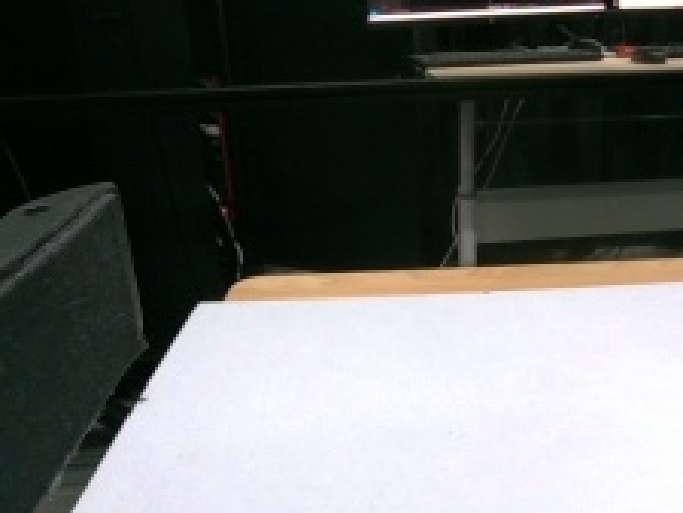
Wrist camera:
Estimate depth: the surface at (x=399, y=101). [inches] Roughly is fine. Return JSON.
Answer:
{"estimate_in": 45}
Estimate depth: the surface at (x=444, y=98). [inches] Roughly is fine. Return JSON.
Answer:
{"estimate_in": 45}
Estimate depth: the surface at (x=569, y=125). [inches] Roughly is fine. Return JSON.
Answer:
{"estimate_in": 93}
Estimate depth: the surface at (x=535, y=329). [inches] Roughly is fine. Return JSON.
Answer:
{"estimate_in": 16}
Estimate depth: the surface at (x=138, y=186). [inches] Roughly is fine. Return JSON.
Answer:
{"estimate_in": 61}
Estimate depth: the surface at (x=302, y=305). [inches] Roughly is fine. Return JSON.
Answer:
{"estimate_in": 19}
